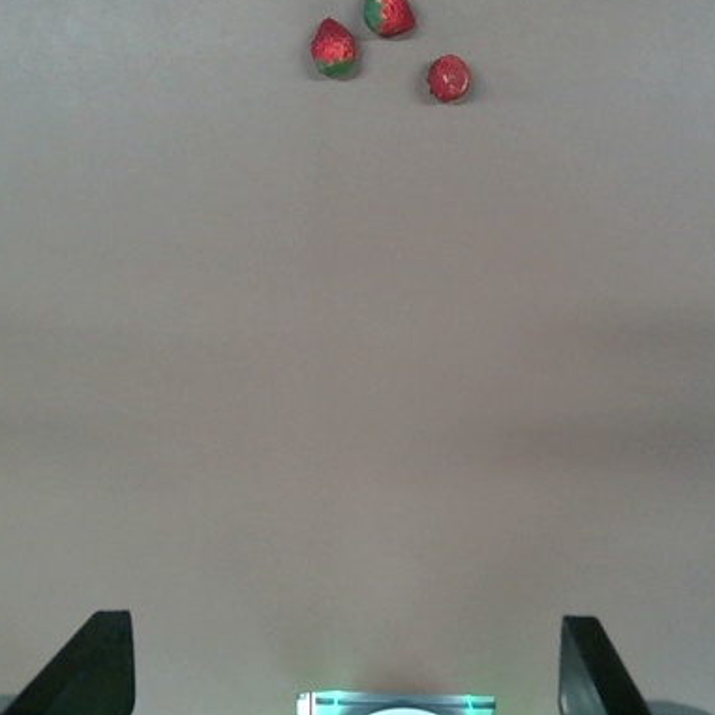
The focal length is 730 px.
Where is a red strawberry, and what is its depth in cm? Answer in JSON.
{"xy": [333, 49], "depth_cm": 51.0}
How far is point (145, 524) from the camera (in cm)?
66.1
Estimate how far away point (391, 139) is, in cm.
55.6
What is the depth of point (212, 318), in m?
0.600
